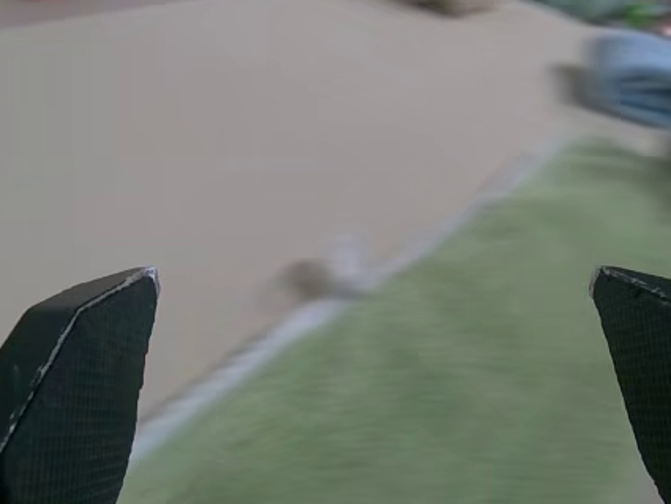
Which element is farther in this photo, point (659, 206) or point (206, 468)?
point (659, 206)

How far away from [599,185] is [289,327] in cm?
24.1

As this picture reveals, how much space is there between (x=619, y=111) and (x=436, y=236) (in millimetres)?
294

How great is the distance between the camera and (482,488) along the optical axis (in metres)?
0.18

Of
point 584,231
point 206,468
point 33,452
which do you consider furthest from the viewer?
point 584,231

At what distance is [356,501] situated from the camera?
17.3 centimetres

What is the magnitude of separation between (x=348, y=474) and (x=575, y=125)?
14.49 inches

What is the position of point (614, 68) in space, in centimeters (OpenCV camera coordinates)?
(22.0, -14.5, 49.2)

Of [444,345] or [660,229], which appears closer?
[444,345]

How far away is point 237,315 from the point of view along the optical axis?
22.5 cm

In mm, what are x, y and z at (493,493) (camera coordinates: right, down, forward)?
(46, 70, 184)

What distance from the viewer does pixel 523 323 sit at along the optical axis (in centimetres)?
25.1

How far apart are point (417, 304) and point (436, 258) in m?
0.04

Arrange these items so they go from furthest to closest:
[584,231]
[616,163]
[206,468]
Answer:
[616,163]
[584,231]
[206,468]

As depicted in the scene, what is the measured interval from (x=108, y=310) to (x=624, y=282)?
0.07 m

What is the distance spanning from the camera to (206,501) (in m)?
0.17

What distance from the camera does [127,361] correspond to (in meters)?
0.09

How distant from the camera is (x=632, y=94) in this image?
19.46 inches

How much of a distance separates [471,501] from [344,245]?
0.405 ft

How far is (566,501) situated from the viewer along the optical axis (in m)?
0.19

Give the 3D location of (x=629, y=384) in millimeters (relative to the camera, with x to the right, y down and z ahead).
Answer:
(43, 20, 93)

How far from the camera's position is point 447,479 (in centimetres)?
18.5

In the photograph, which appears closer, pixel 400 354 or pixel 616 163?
pixel 400 354
